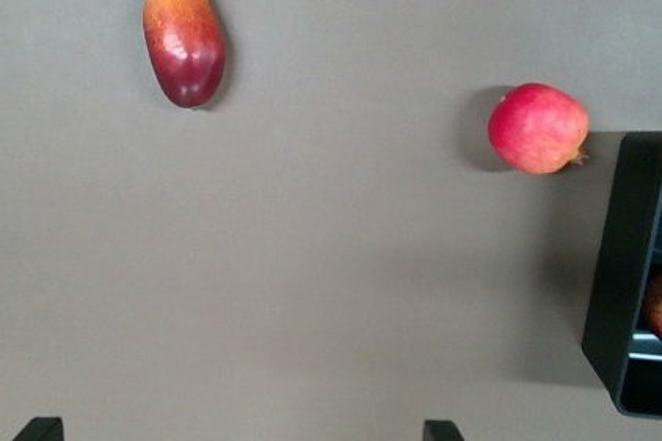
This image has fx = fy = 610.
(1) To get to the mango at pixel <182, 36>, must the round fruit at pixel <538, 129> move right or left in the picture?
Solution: left
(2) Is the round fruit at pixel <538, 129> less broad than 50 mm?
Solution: No
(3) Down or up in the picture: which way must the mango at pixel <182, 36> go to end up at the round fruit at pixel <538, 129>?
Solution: down
